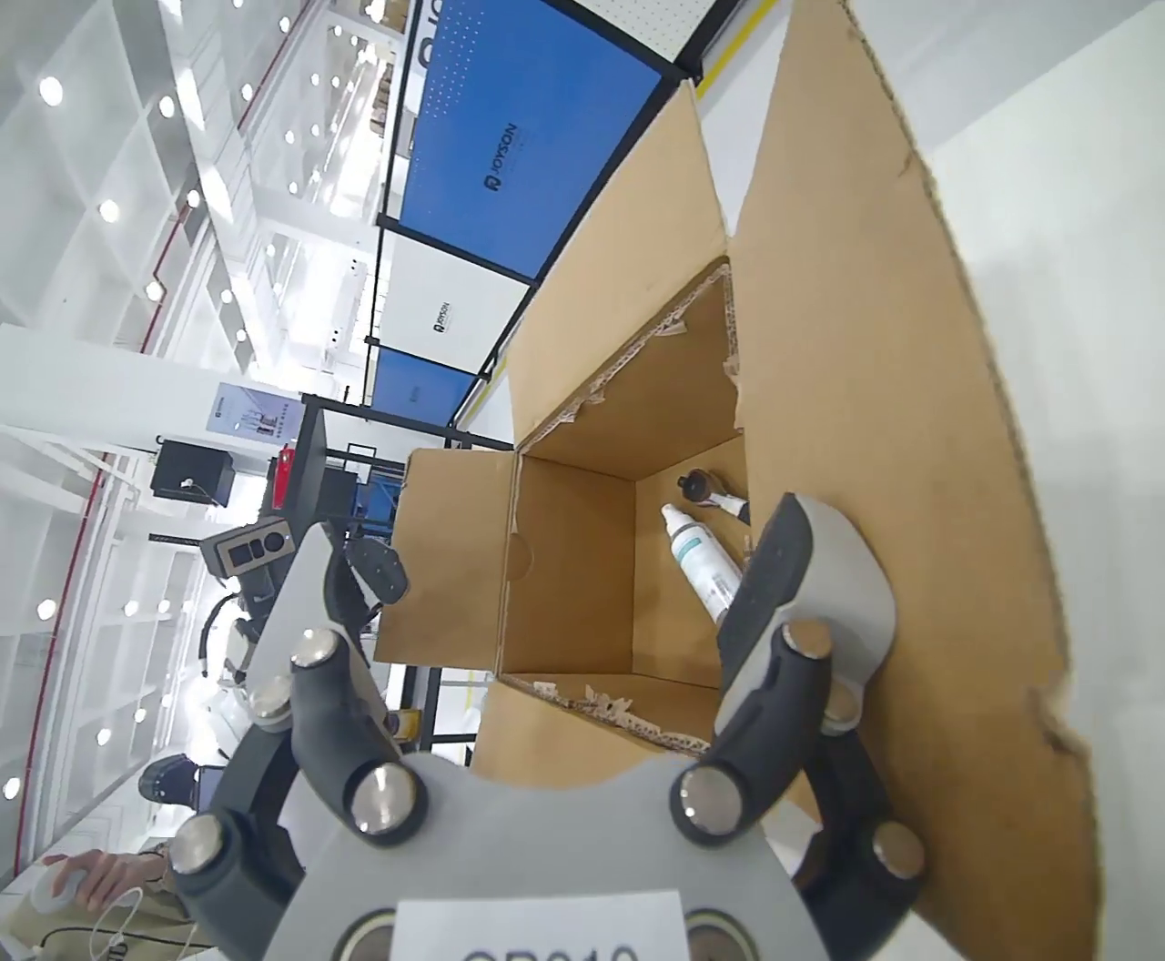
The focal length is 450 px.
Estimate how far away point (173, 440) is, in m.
2.71
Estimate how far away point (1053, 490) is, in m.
0.20
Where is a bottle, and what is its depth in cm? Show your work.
Location: (704, 555)
Opposite edges: (682, 570), (721, 545)
Size in the image = √((721 − 682)² + (570 − 545)²) = 46 px
Actual size ≈ 3.9 cm
Distance = focal length × actual size / size in the image = 450 × 3.9 / 46 = 38.2 cm
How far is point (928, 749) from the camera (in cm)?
7.1
